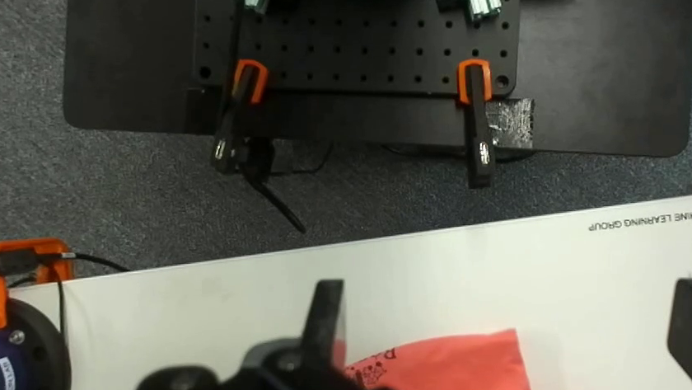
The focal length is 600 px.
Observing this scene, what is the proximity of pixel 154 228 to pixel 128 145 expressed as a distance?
0.666ft

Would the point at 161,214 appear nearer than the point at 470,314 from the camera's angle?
No

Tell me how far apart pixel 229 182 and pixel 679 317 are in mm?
1310

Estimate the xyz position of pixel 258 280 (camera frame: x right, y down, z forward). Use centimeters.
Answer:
(-8.7, 8.6, 60.8)

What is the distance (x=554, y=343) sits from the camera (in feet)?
1.82

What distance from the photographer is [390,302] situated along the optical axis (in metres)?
0.58

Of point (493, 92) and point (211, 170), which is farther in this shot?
point (211, 170)

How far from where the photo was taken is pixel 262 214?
1.39 m

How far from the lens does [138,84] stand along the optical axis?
625 mm

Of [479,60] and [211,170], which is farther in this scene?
[211,170]

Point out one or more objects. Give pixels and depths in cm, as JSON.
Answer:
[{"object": "shirt", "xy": [452, 378], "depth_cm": 54.7}]

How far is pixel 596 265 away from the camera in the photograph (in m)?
0.55

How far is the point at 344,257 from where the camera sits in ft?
1.94

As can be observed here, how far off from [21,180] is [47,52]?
0.31 m

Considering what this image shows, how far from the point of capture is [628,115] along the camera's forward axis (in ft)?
1.76

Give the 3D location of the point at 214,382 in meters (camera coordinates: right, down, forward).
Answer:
(-0.024, 0.034, 0.111)

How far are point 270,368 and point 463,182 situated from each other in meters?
1.20

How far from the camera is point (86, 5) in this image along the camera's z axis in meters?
0.64
